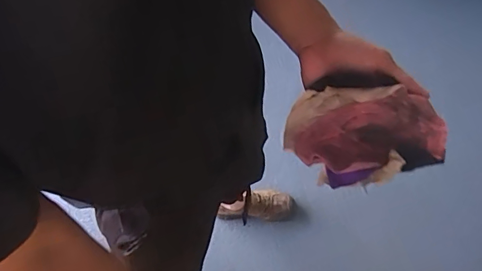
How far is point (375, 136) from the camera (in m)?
0.434
